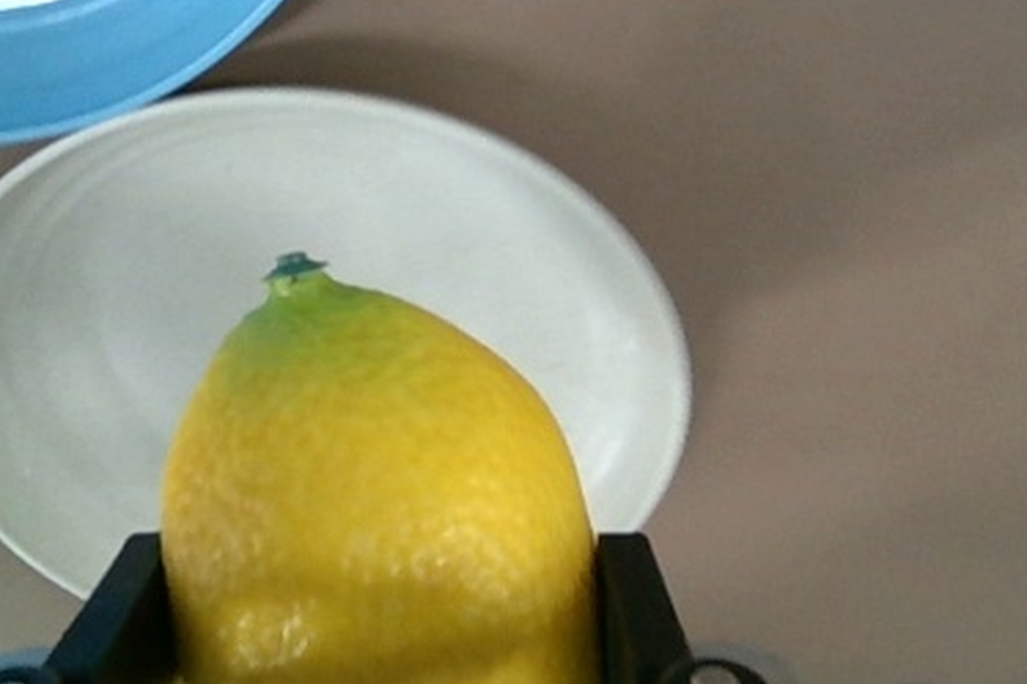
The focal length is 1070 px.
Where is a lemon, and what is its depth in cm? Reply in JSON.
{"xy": [377, 537], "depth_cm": 13.5}
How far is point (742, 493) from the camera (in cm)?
32.4
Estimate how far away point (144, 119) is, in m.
0.233
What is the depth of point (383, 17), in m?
0.248
